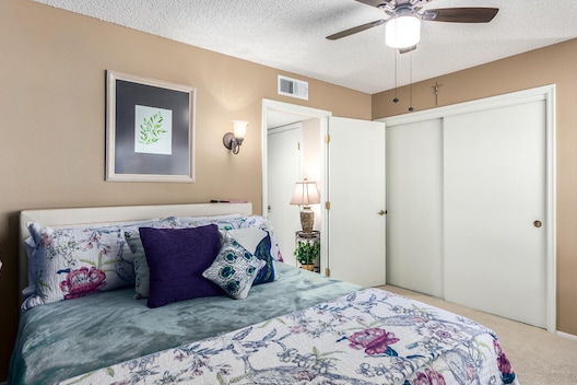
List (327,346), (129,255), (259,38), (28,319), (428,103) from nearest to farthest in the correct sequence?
(327,346) < (28,319) < (129,255) < (259,38) < (428,103)

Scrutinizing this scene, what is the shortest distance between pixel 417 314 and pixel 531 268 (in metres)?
2.24

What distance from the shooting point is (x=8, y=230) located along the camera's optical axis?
219 centimetres

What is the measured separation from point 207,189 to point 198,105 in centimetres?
75

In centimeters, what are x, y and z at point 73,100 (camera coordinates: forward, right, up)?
(241, -150, 65)

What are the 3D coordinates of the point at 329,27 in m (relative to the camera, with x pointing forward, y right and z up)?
(2.59, 0.32, 1.28)

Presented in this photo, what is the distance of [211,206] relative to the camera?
295 centimetres

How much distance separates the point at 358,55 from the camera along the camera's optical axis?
3.11 m

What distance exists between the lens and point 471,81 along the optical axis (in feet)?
11.2

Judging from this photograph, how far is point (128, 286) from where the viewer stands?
207cm

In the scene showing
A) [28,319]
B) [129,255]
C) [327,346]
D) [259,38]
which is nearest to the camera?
[327,346]

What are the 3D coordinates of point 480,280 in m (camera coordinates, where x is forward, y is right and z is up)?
(3.43, 1.96, -0.90)

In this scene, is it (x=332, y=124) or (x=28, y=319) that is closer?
(x=28, y=319)

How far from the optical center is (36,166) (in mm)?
2281

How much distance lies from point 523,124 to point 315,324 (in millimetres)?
2883

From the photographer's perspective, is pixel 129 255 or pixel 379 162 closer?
pixel 129 255

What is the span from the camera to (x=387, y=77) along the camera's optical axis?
3751 millimetres

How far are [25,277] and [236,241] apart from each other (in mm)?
1342

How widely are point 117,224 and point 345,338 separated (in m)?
1.73

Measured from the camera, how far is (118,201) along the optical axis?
260cm

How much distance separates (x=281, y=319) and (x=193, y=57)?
7.85ft

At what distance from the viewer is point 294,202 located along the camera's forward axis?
13.4 feet

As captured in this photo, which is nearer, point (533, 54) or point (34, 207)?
point (34, 207)
